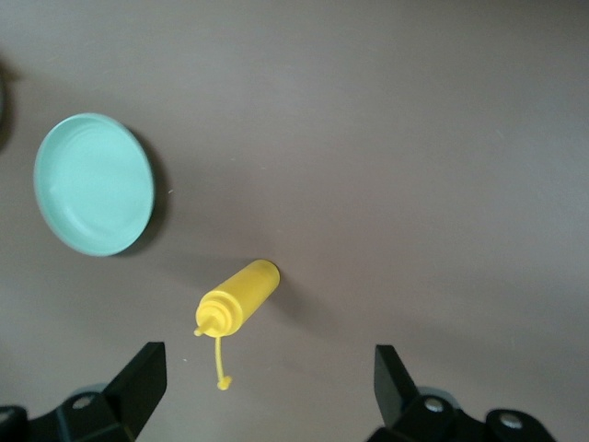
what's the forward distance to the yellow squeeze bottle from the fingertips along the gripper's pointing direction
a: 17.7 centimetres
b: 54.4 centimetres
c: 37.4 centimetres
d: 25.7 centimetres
a
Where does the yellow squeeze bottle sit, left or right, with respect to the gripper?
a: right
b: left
b
